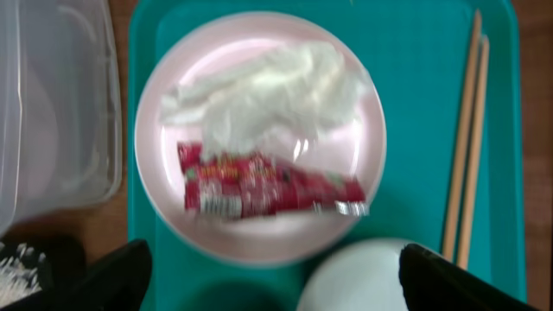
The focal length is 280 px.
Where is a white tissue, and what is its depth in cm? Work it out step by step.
Position in the image: (292, 90)
Opposite edges: (161, 120), (369, 78)
Size in pixels = √((369 − 161)² + (120 − 78)²) = 212 px
Real size ≈ 16.1 cm
Distance from the camera = focal length × real size / size in pixels = 280 × 16.1 / 212 = 21.3 cm
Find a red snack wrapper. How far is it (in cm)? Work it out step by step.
Position in the image: (248, 186)
Opposite edges: (184, 176), (367, 204)
Size in pixels = √((367 − 184)² + (204 − 176)²) = 185 px
Real size ≈ 13.5 cm
Distance from the camera = focal length × real size / size in pixels = 280 × 13.5 / 185 = 20.4 cm
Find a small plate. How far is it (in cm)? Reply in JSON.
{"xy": [275, 240], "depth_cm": 21.9}
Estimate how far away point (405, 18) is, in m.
0.233
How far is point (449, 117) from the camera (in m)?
0.231
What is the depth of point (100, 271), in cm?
6.9
